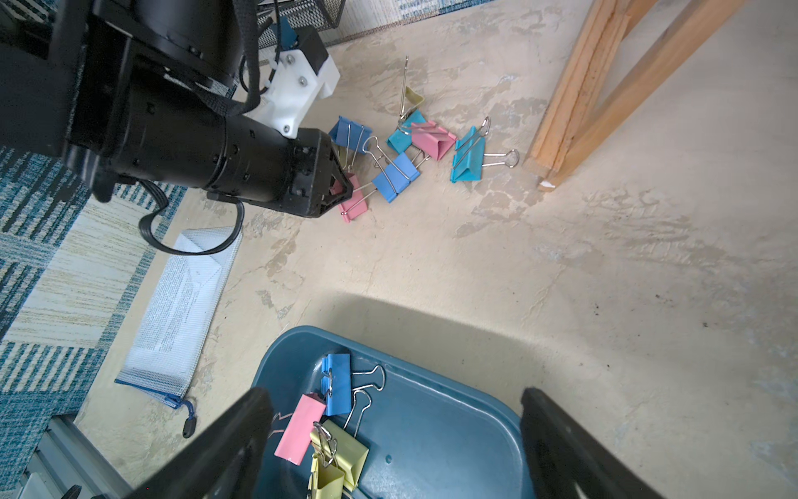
Should the camera pan left to bring the wooden stand at (575, 130) to the centre of the shot? Answer: no
Seen from the wrist camera, should the robot steer its gripper left or right to approach the blue clip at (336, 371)? Answer: left
After spinning the image a half circle, would the wooden stand at (575, 130) lie left or right of centre? Answer: left
If the gripper was sweeping leftward in the camera view to line up with the blue clip and stopped now, which describes its error, stopped short or overshot? Answer: stopped short
